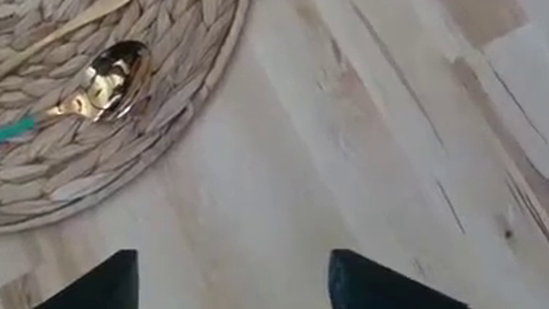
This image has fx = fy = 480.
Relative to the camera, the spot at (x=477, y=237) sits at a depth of 259 millimeters.
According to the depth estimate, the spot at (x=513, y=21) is 278 millimeters from the camera.
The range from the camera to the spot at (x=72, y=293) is 75 millimeters.
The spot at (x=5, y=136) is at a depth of 290 millimeters.
